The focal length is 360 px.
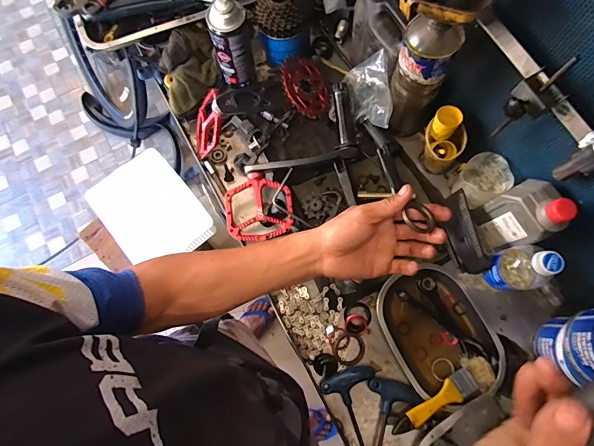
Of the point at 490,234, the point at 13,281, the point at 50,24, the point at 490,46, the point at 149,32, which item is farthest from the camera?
the point at 50,24

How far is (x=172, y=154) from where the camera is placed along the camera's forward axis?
1686 millimetres

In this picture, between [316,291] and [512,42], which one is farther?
[316,291]

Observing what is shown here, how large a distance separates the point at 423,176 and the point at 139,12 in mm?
608

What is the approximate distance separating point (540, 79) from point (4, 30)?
2479 millimetres

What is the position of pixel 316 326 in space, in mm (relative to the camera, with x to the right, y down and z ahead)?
(33, 169, 595)

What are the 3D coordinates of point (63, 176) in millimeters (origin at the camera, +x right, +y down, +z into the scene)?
(-1066, -210, 1666)

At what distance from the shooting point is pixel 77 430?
22.0 centimetres

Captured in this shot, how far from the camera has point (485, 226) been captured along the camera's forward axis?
587 mm

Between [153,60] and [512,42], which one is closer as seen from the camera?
[512,42]

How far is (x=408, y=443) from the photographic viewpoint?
557 mm

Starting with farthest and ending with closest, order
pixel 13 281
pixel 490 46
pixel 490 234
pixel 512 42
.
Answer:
1. pixel 490 234
2. pixel 490 46
3. pixel 512 42
4. pixel 13 281

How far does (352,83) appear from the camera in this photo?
65.9 centimetres

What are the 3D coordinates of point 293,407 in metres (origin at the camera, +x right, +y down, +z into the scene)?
(-0.005, 0.265, 0.522)

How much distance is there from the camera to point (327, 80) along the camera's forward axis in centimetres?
71.2

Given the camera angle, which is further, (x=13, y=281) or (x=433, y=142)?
(x=433, y=142)

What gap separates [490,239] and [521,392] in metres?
0.387

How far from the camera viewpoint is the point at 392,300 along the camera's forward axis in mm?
607

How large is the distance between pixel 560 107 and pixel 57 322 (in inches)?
21.32

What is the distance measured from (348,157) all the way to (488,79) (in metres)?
0.243

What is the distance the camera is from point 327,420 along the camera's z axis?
4.310 feet

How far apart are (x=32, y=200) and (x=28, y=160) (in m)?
0.203

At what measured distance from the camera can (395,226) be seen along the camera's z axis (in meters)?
0.445
